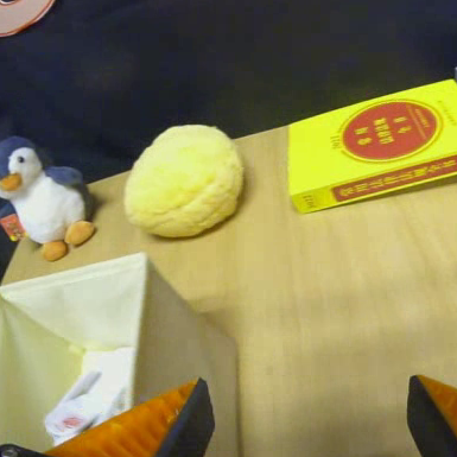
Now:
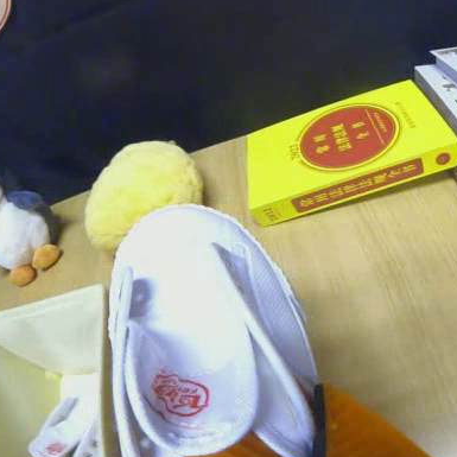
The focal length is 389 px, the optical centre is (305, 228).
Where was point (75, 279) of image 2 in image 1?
[108, 255]
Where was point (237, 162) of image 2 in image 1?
[279, 149]
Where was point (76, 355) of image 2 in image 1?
[105, 329]
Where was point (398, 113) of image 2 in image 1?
[440, 110]
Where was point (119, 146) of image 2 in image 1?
[161, 128]
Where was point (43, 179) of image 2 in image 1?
[77, 159]
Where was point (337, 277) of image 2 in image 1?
[372, 267]
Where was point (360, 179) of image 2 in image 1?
[400, 172]
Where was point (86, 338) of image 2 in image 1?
[115, 312]
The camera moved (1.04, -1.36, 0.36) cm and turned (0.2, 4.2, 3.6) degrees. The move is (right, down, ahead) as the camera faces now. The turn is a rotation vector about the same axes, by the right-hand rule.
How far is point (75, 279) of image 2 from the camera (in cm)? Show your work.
Match in image 1: (108, 255)
Lens distortion: too large to triangulate
Depth ≈ 49.5 cm
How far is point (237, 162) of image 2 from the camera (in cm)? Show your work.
Match in image 1: (279, 149)
Lens distortion: too large to triangulate
Depth ≈ 59.6 cm
